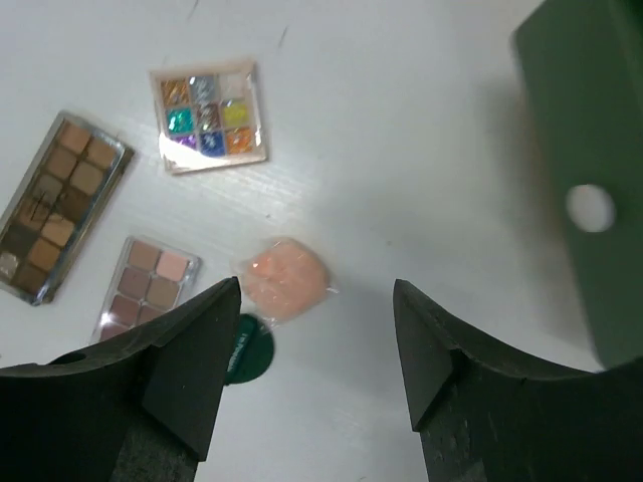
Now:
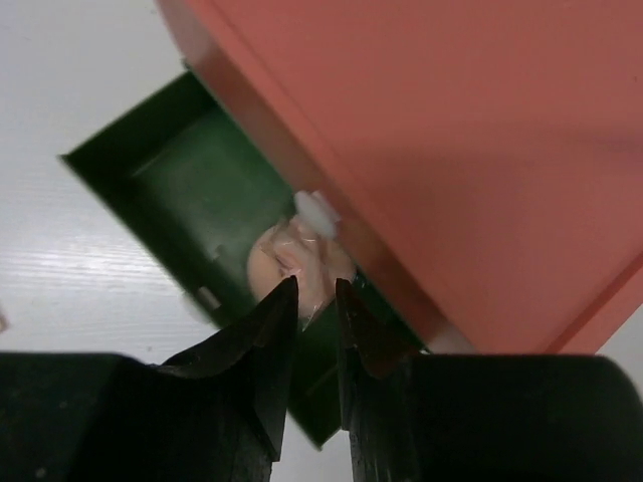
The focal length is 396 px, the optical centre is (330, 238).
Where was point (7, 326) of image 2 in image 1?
[273, 159]
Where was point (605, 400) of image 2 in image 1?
on the gripper
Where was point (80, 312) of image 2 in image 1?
[344, 175]
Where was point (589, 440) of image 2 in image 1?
on the gripper
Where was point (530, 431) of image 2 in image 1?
on the gripper
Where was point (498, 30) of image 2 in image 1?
out of view
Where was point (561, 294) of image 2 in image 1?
out of view
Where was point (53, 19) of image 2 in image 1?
out of view
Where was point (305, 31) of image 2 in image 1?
out of view
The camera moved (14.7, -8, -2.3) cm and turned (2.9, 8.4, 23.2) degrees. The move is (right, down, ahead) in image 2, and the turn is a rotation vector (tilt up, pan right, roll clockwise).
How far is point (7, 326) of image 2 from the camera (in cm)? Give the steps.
Same point in image 1: (273, 159)
Lens distortion: small
Without the rotation = (273, 159) rotated by (-2.9, -8.4, -23.2) degrees = (191, 218)
Disparity in x = 191 - 7 = 184 px
Pixels from centre = 191 - 330 = -139 px
Depth = (focal length * move right - pixels from centre * move ahead) / disparity = (396 * 14.7 - (-139) * (-2.3)) / 184 = (5821.2 - 319.7) / 184 = 5501.5 / 184 = 29.9 cm
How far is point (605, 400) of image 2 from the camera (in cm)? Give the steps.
Same point in image 1: it moves with the camera, so can't triangulate
Depth by eye ~ 3.2 cm
